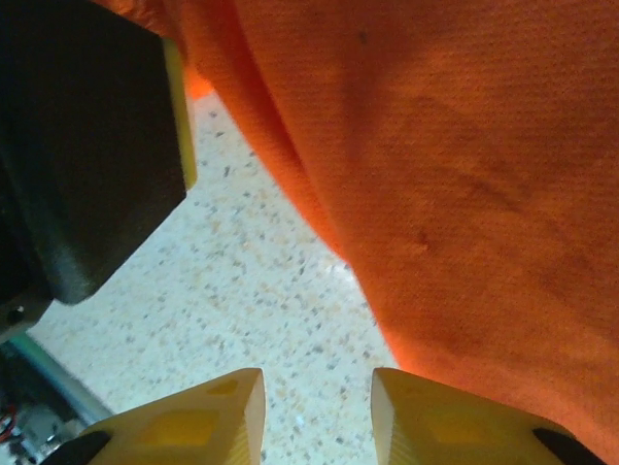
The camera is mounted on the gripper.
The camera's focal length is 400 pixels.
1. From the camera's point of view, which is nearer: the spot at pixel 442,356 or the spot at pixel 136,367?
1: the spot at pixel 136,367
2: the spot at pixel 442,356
2
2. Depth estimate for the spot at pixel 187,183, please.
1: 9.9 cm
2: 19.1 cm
1
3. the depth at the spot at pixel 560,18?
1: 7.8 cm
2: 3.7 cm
1
